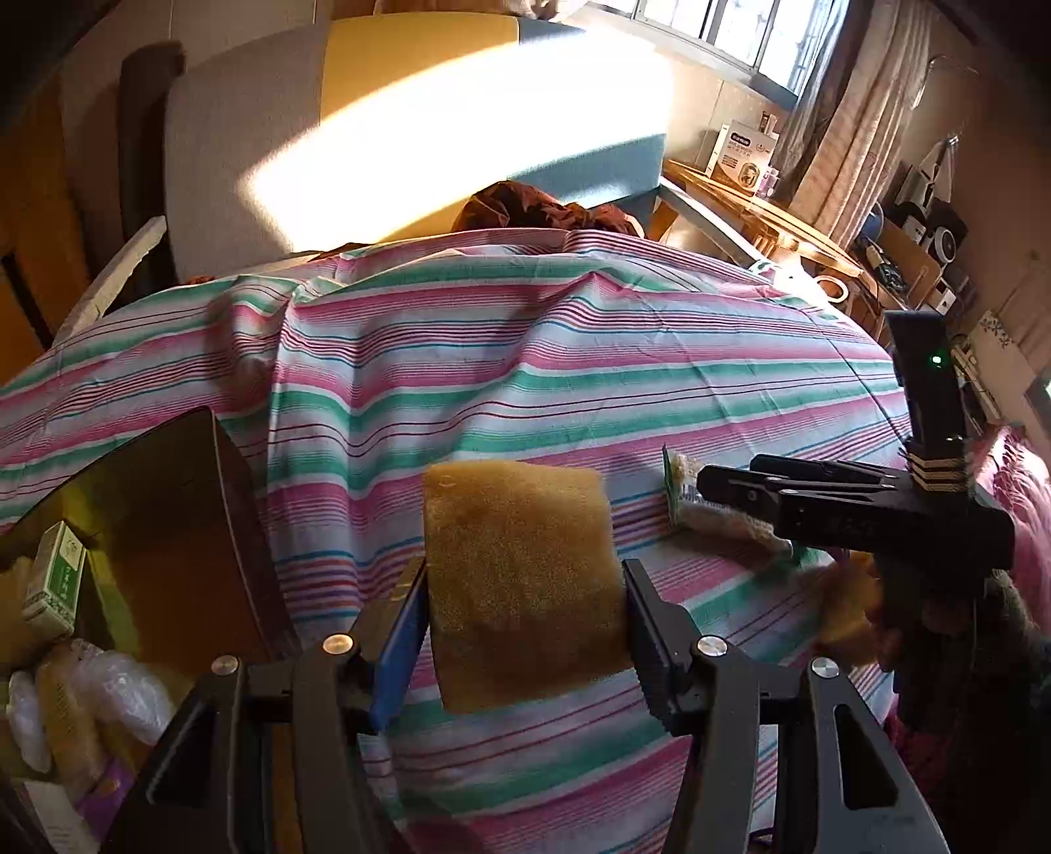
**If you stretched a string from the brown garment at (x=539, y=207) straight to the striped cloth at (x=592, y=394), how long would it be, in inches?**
15.5 in

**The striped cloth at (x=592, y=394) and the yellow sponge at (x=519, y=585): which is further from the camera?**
The striped cloth

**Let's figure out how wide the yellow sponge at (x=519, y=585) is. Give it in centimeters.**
5.3 cm

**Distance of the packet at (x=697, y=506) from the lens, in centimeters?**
21.6 cm

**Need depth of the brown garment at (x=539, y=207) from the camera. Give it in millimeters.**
507 mm

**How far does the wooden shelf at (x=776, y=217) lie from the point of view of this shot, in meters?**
0.796 m

